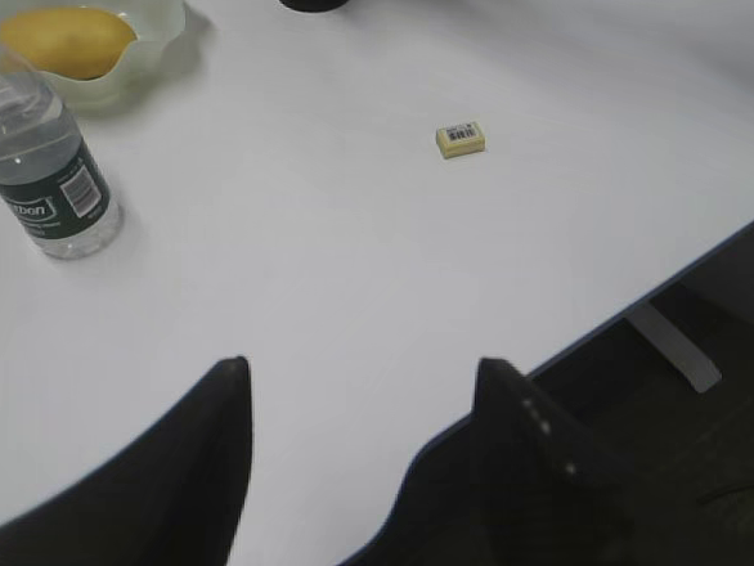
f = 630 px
For a robot that picked up the bottle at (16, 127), which way would it carry it to reach the yellow eraser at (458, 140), left or right in the frame? Format: JSON Answer: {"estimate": "right"}
Would the gripper fingertips undershoot the yellow eraser given a forward move of 23 in? Format: JSON Answer: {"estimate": false}
